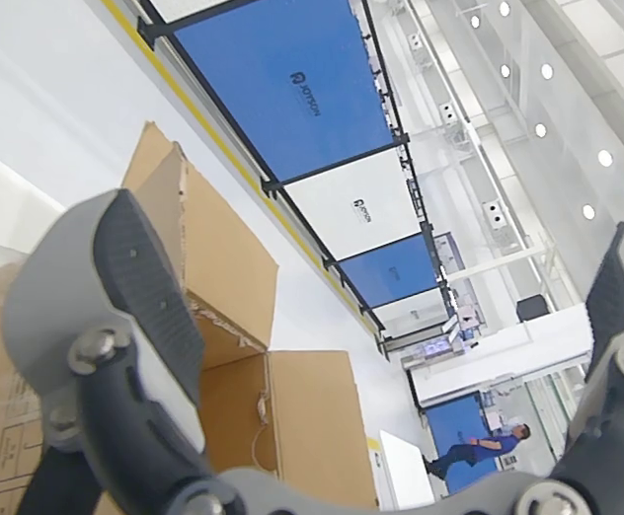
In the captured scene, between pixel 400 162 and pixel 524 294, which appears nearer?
pixel 400 162

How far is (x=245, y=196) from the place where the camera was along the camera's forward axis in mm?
3302

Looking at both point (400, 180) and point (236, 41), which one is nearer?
point (236, 41)

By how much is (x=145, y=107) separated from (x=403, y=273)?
148.22 inches

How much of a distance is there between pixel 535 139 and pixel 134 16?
22.861 feet

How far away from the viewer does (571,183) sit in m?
7.160

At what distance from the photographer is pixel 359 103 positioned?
315.2 centimetres

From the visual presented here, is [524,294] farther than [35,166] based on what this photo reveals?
Yes

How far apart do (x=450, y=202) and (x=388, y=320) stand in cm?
231.5

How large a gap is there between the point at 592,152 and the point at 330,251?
4579 mm

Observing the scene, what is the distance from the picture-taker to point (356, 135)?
342.3 centimetres

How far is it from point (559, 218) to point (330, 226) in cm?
475.4

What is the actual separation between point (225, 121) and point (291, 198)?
975 mm

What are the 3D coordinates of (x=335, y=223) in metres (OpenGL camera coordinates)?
(0.219, 0.316, -4.386)

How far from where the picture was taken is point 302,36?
2.651 metres

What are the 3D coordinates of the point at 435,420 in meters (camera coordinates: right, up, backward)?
(1.773, -2.347, -6.848)

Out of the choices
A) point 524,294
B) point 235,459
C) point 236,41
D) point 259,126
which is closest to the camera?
point 235,459

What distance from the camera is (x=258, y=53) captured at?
2.721 meters

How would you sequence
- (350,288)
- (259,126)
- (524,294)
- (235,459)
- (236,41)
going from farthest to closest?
1. (524,294)
2. (350,288)
3. (259,126)
4. (236,41)
5. (235,459)

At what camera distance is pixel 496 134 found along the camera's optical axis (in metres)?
7.657

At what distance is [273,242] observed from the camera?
11.834 ft

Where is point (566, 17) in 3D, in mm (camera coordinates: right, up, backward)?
(3523, 3353, -5840)

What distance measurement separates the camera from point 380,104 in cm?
317.9
